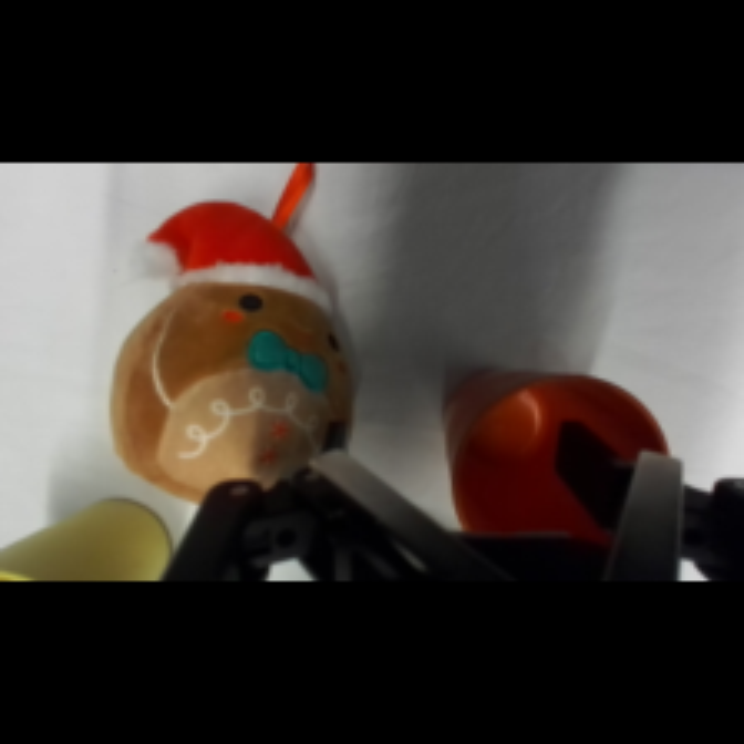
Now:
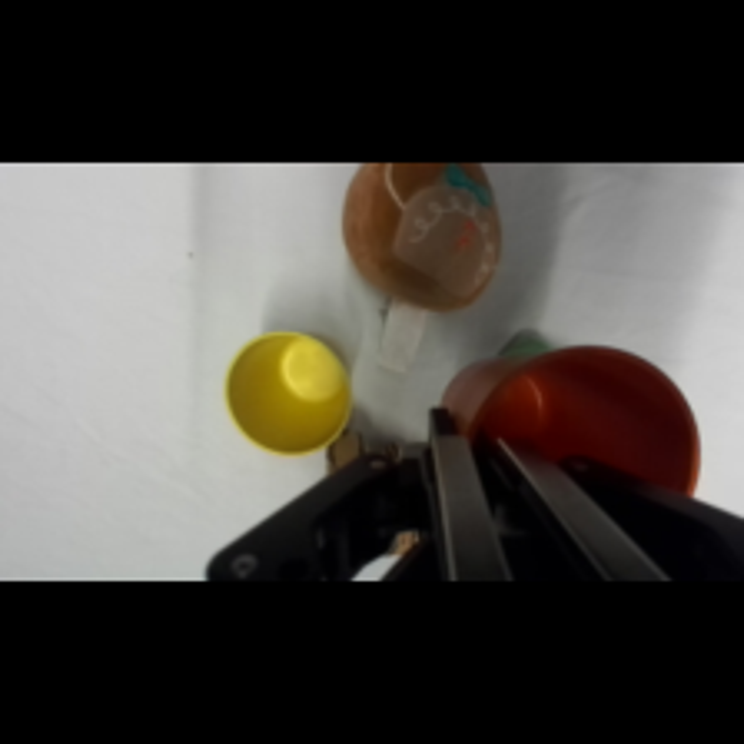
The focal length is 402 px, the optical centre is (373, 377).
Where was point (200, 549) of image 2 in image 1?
out of view
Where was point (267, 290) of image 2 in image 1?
[56, 440]
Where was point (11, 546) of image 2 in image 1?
out of view
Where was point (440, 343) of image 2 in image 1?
hidden
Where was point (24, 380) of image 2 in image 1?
out of view
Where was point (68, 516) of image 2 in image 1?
out of view
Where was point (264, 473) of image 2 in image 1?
out of view
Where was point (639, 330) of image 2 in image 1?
hidden
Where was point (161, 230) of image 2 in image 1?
out of view
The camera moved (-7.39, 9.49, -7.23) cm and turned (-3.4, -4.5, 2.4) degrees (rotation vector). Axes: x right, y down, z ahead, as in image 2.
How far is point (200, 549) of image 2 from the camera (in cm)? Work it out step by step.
Same point in image 1: out of view, so can't triangulate
Depth by eye ~ 36.1 cm
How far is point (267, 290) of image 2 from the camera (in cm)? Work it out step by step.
Same point in image 1: (56, 440)
Lens distortion: small
Corrected for the turn = (56, 440) rotated by (3.4, 4.5, -2.4) degrees = (109, 425)
Parallax in x = 109 - 267 = -158 px
Pixels from centre = 109 - 373 = -264 px
Depth = (focal length * move right - pixels from centre * move ahead) / parallax = (402 * (-7.39) - (-264) * (-7.23)) / (-158) = (-2970.78 - 1908.72) / (-158) = -4879.5 / (-158) = 30.9 cm
